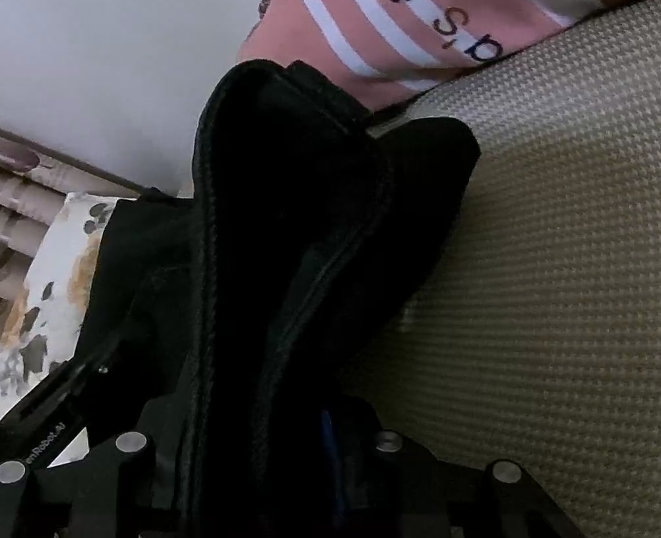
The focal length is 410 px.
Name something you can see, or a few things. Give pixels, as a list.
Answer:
- pants [291, 222]

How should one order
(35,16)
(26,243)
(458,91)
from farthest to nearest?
(26,243), (35,16), (458,91)

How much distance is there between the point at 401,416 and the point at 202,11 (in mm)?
521

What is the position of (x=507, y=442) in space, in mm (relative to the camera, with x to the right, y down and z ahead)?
(62, 57, 118)

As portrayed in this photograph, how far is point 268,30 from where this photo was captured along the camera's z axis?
23.6 cm

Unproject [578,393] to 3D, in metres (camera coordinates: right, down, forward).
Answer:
(0.080, 0.038, 0.105)

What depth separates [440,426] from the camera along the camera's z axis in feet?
0.461

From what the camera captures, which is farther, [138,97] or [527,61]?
[138,97]

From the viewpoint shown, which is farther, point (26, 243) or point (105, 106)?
point (26, 243)

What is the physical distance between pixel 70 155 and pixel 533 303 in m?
1.092

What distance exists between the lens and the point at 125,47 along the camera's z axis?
19.72 inches

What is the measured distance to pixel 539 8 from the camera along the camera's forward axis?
5.54 inches

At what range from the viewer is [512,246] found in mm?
143

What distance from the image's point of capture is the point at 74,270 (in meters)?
0.640

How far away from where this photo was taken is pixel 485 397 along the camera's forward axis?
131 millimetres

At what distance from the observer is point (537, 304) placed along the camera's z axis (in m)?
0.128

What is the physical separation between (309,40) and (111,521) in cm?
23.9

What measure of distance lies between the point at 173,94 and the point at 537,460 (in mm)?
707
